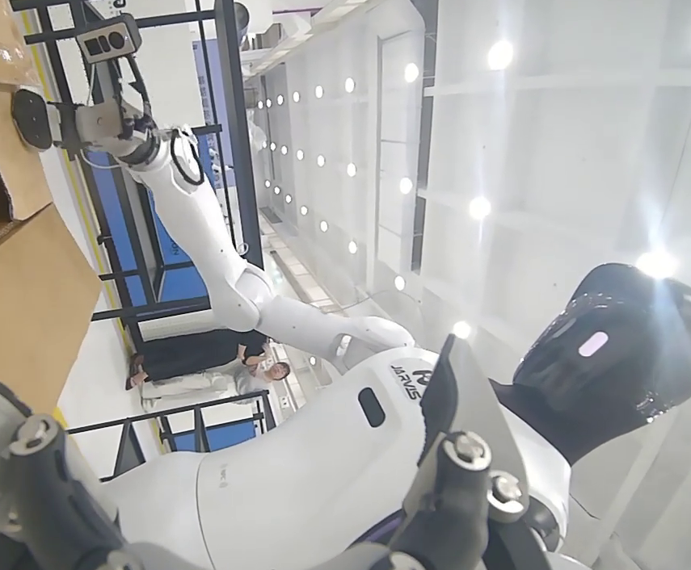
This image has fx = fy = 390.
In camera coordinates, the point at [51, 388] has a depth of 0.26 metres.
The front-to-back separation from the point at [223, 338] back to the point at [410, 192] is 2.83 metres.
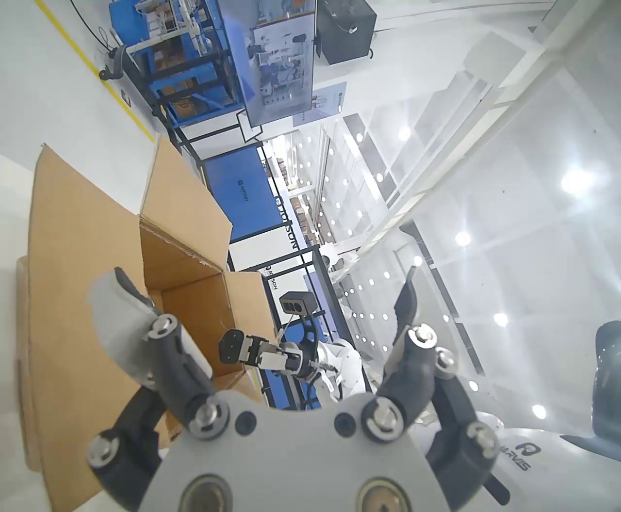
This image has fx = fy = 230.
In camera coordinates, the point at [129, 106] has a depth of 1.97 metres.
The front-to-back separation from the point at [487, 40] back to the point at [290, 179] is 2.99 metres.
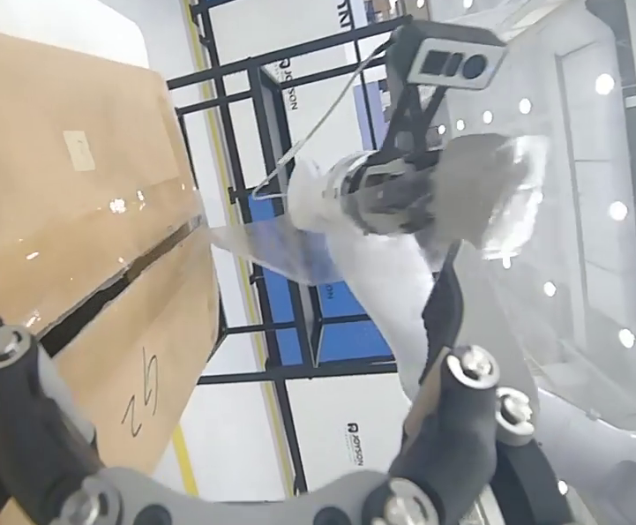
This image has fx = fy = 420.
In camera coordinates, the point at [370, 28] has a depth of 0.90 metres.
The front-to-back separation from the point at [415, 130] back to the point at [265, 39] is 2.52 metres.
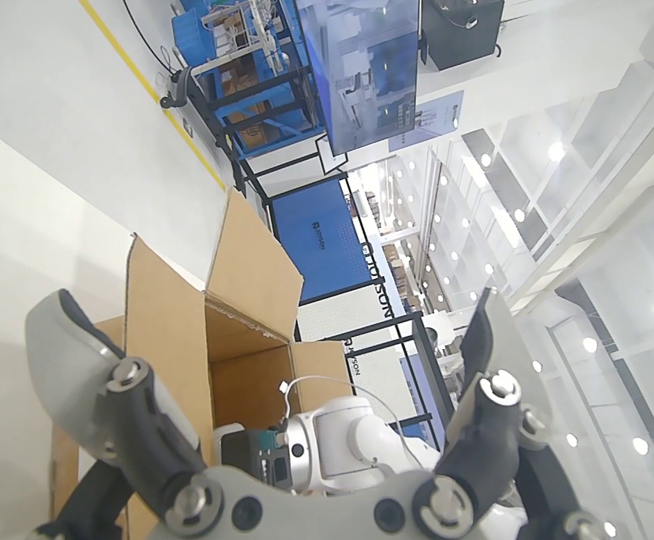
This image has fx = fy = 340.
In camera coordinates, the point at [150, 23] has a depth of 2.32 metres.
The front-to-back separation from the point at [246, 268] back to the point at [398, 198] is 5.67 metres.
